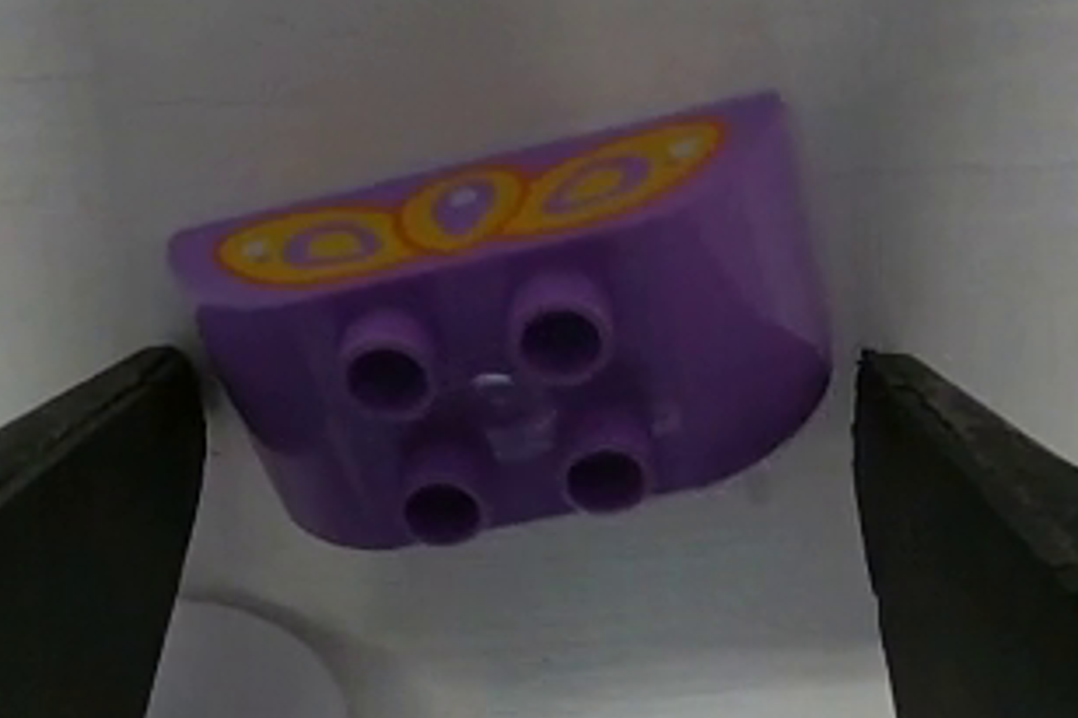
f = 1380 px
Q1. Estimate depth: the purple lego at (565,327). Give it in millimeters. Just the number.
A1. 126

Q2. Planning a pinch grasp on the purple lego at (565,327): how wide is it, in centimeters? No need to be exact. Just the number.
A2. 3

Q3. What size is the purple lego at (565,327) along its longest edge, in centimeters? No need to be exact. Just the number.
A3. 6

